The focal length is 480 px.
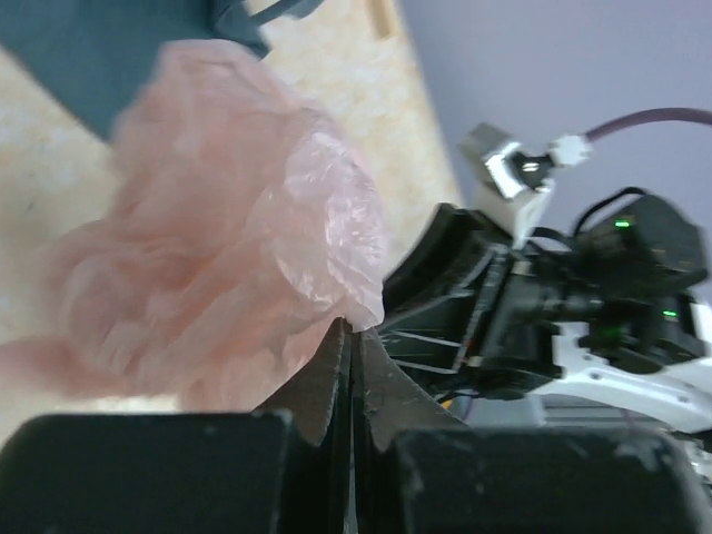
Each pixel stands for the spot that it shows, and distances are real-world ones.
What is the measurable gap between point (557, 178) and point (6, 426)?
70.5 centimetres

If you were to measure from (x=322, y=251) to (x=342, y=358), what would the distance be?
4.9 centimetres

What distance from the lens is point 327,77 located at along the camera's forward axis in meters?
0.54

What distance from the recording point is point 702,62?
57.8 cm

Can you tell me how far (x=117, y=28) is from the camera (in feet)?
1.14

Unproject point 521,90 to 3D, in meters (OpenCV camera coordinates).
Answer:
(0.242, -0.258, 0.702)

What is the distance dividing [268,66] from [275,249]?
376mm

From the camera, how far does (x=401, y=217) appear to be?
1.995ft

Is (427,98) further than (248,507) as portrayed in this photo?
Yes

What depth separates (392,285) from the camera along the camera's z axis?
13.05 inches

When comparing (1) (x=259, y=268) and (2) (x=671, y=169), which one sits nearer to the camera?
(1) (x=259, y=268)

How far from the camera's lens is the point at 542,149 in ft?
2.33

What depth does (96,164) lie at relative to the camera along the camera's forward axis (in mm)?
321

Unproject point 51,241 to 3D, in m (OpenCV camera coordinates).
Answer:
(-0.186, -0.015, 0.291)

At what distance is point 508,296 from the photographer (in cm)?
31.5

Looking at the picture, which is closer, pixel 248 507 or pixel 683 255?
pixel 248 507

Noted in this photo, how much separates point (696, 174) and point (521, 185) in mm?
478
